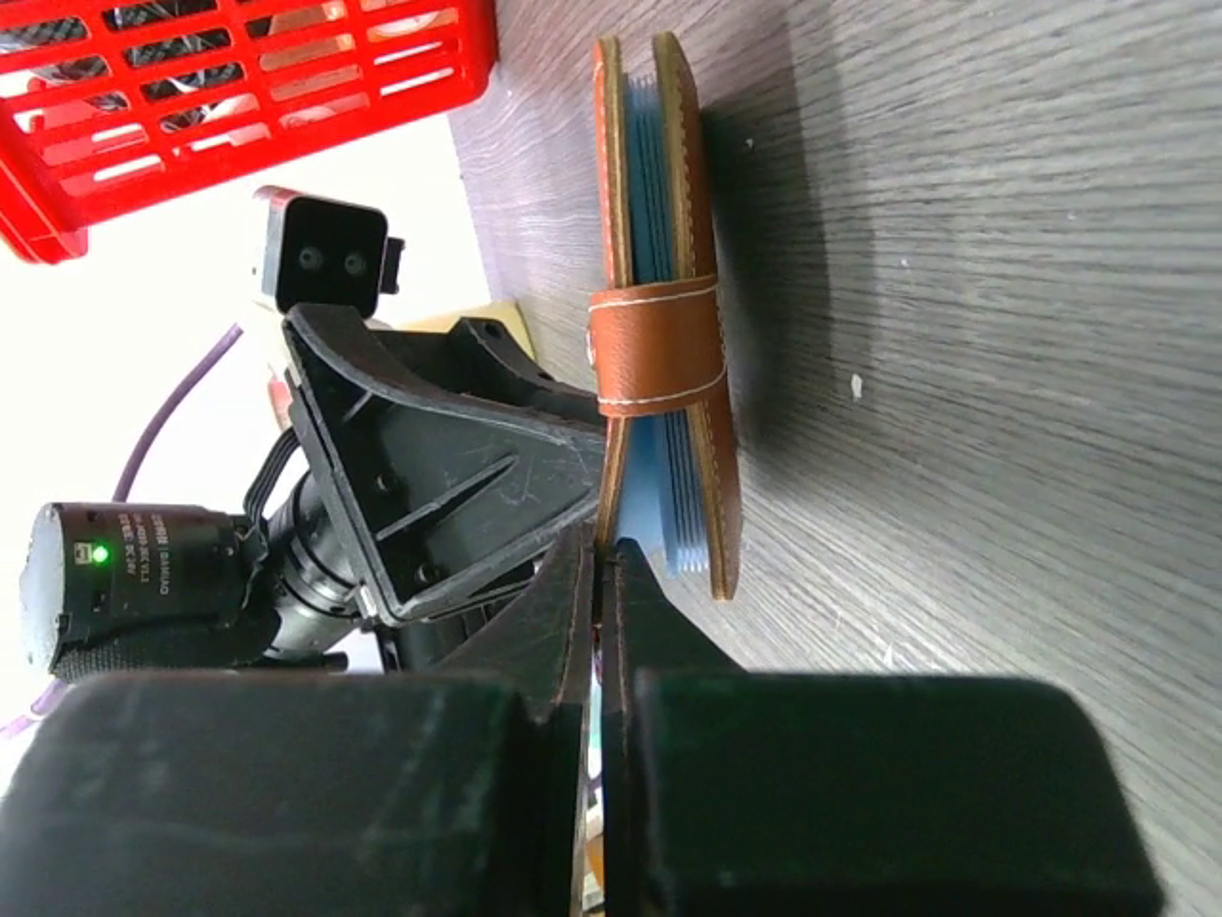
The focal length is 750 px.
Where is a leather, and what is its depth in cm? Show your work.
Position in the image: (652, 373)
Edge pixels: (590, 319), (719, 315)
Apparent span = √((719 − 590)² + (319 − 315)²) = 129 px
True span ≈ 2.4 cm
Distance from the camera = focal length × true span ÷ apparent span = 750 × 2.4 ÷ 129 = 14.0 cm
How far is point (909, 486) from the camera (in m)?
0.140
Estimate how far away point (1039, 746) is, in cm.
3.3
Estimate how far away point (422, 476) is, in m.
0.207
